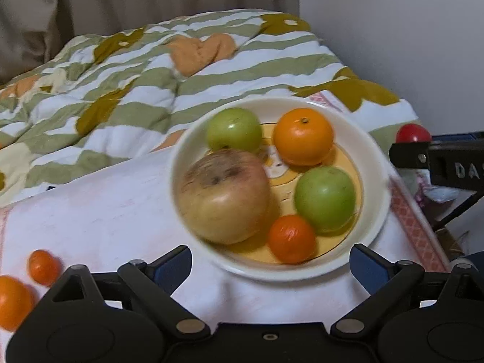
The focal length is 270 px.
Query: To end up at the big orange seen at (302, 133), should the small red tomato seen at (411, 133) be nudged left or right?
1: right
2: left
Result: 2
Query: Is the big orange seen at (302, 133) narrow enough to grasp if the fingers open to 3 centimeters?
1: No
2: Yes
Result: 1
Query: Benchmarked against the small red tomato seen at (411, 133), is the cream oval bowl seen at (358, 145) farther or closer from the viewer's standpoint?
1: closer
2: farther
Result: 2
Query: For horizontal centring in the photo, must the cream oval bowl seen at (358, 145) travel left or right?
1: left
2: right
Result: 1
